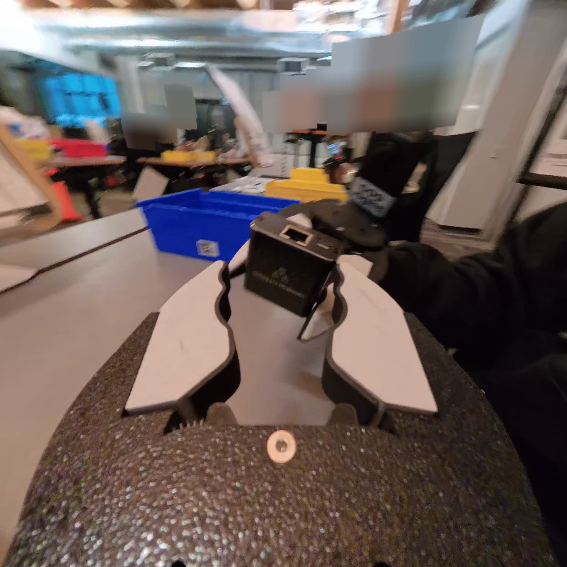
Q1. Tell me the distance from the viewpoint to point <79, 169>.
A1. ~68.0 in.

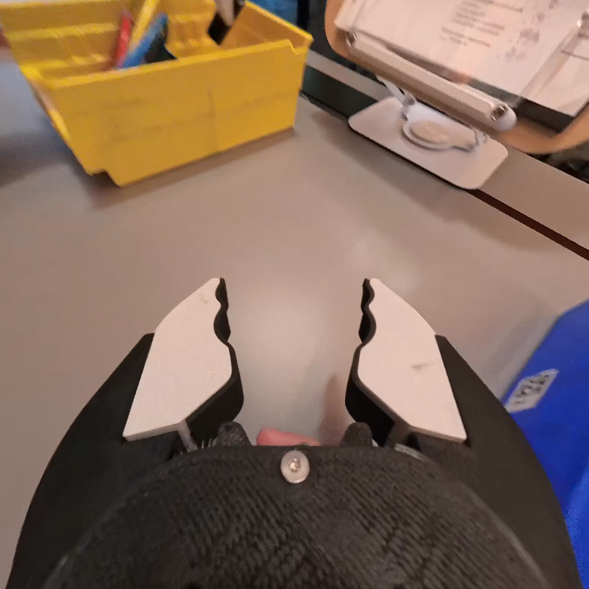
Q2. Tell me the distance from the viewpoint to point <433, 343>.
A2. ~3.3 in.

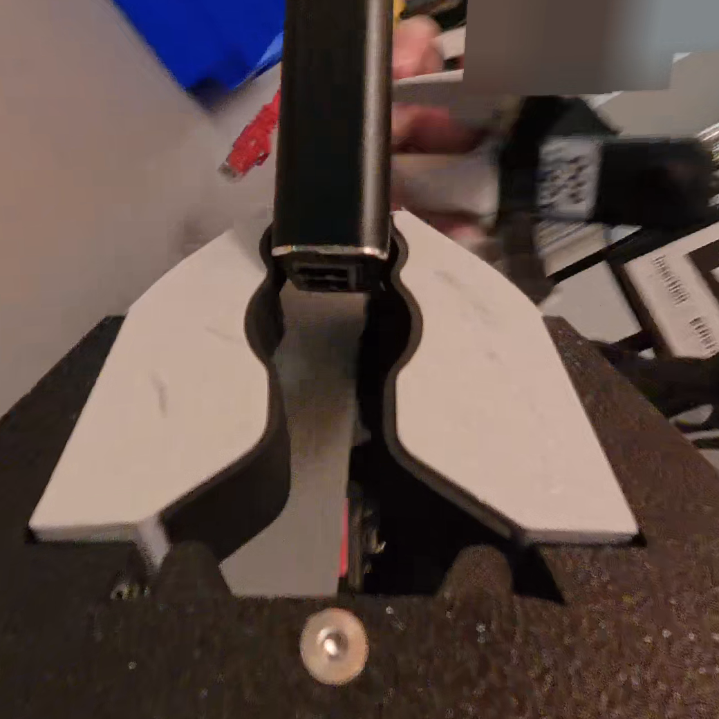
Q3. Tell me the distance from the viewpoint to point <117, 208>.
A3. ~10.1 in.

